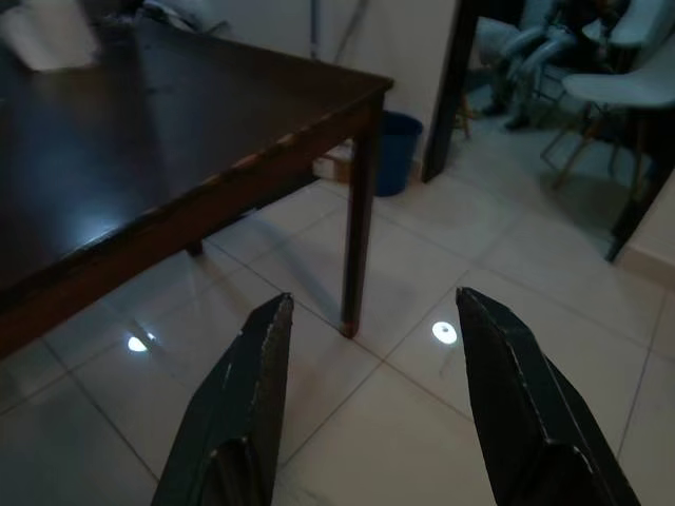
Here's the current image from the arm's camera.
the depth at the spot at column 387, row 364? Roughly is fine. 1.10 m.
From this vantage point, how far off is the spot at column 82, row 185? Roughly is fine. 0.45 m.
Estimate how far from the lens the spot at column 334, row 435 is. Roughly is fine. 0.93 m.
The spot at column 364, row 129 is further than the spot at column 493, row 374 by how much? Roughly is fine. 0.66 m.
What's the z-distance of the spot at column 200, row 198 from the camera? Roughly is fine. 0.46 m.
